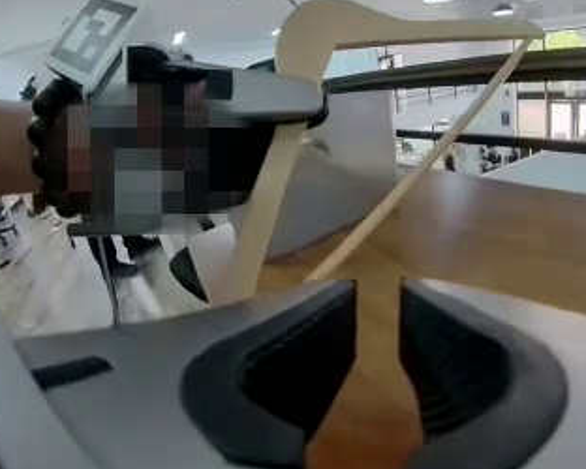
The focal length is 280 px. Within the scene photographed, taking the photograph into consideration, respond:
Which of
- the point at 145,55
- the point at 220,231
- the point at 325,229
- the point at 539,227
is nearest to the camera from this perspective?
the point at 145,55

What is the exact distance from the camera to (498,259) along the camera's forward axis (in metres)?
0.344

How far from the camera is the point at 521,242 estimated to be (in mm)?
351

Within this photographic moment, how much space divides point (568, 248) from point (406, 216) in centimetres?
29.6

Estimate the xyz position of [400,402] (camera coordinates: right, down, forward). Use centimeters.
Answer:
(8.8, 16.1, 24.9)

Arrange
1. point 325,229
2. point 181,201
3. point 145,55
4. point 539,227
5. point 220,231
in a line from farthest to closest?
point 220,231 → point 325,229 → point 539,227 → point 181,201 → point 145,55

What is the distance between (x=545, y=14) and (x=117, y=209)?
24.958 feet

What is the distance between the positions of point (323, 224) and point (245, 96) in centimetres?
39.0

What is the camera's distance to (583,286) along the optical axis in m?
0.243

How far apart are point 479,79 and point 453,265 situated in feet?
1.782

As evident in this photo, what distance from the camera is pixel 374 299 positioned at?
14.75 inches

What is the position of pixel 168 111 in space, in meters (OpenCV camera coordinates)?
(-0.075, -0.065, 0.154)

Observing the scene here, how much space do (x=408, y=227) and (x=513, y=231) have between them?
0.186 meters

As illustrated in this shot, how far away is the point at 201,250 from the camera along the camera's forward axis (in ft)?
2.040

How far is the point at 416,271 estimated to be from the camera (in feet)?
1.285

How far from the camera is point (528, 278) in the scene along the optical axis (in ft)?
0.967

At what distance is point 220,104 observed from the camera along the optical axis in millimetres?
153

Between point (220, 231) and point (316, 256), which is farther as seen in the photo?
point (220, 231)

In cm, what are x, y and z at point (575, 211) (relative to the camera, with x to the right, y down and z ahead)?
(48.3, -0.2, 34.6)

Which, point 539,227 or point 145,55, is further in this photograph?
point 539,227

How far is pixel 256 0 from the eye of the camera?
382.3 centimetres

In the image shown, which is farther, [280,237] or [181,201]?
[280,237]

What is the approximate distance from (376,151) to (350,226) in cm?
15.7
